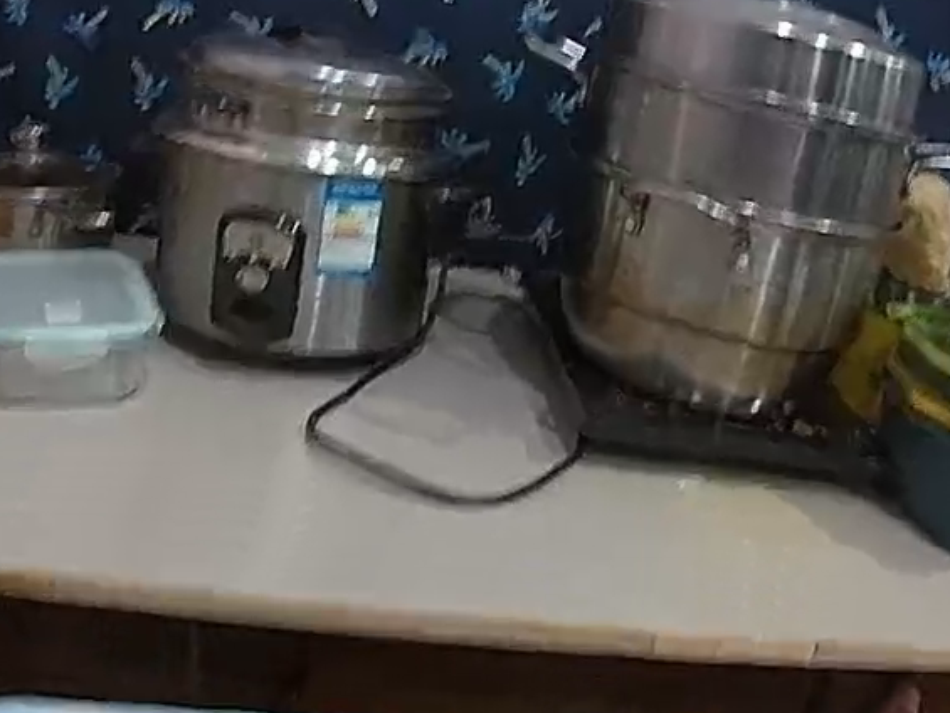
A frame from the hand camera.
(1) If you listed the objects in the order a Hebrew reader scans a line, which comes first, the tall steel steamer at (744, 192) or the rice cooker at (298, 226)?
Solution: the tall steel steamer
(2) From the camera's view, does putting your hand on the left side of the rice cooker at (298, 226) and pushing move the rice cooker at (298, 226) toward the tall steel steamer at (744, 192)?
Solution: yes
